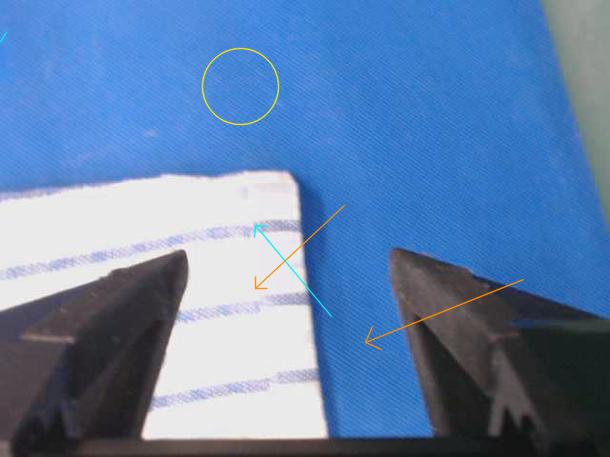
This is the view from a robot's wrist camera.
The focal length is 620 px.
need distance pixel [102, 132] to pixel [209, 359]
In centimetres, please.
9.4
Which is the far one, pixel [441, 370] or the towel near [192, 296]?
towel near [192, 296]
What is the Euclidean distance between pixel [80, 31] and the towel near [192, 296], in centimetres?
11.2
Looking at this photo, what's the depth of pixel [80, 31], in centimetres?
23.9
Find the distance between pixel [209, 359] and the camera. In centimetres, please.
22.3
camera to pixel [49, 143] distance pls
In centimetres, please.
23.1
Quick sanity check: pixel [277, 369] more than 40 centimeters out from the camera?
no
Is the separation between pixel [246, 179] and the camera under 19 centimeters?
no
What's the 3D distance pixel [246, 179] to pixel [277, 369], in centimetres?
7.2
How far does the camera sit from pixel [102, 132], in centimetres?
23.4
